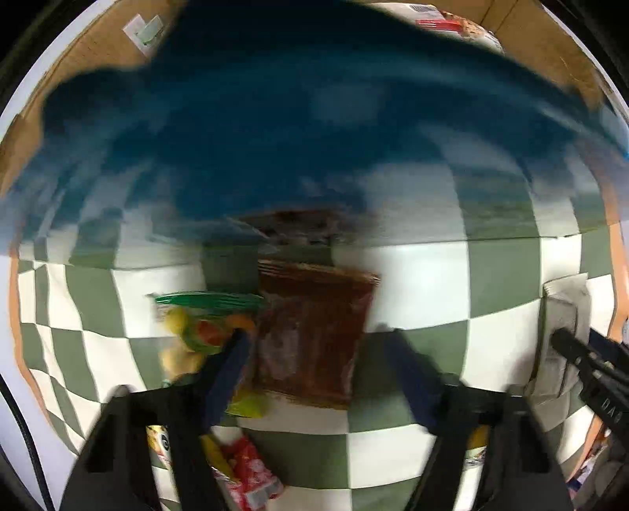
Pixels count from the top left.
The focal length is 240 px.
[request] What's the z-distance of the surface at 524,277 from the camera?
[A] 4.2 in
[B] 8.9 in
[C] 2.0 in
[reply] [A] 4.2 in
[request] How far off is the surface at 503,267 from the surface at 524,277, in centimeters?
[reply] 2.1 cm
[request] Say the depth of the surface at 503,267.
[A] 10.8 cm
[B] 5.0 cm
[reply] [A] 10.8 cm
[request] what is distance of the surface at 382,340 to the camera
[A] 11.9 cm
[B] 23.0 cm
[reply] [A] 11.9 cm
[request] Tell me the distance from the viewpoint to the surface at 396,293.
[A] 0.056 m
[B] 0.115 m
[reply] [B] 0.115 m
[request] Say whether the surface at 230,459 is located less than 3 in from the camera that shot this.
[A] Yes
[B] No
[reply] [B] No
